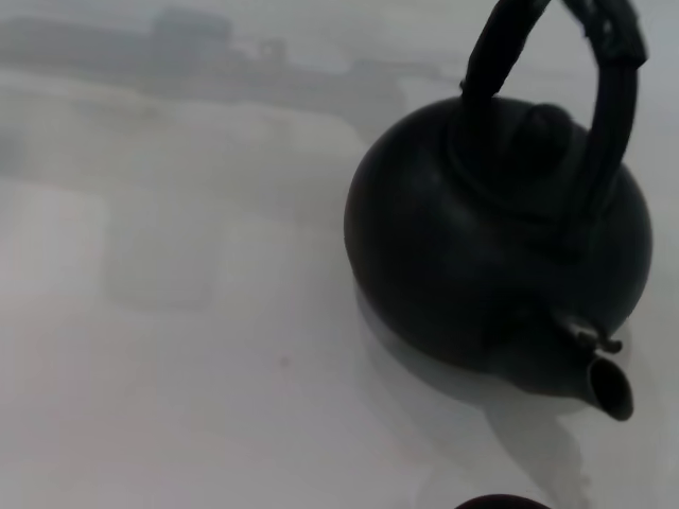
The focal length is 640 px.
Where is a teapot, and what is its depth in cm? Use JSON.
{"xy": [499, 228], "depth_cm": 23.9}
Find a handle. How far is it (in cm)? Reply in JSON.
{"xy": [610, 94], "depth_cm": 20.6}
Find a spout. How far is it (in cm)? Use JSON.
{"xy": [608, 384], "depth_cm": 19.5}
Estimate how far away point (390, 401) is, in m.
0.28
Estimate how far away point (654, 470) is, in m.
0.28
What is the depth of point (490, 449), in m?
0.27
